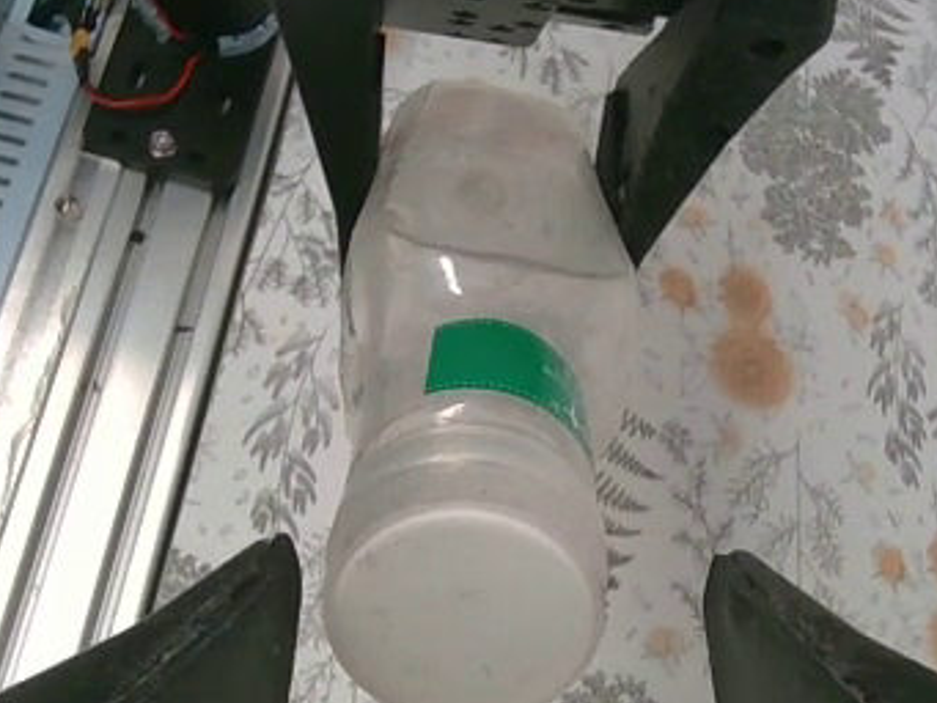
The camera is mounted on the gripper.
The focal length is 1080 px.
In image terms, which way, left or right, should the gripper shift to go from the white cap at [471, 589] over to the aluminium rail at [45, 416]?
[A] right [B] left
[B]
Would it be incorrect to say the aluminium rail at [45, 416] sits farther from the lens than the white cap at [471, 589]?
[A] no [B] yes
[A]
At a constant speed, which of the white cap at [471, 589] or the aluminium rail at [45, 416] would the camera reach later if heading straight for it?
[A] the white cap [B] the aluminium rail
[B]
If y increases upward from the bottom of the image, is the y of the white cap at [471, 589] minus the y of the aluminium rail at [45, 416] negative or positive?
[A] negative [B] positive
[A]
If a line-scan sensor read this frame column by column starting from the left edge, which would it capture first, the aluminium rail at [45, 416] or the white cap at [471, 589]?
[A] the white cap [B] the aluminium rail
[B]
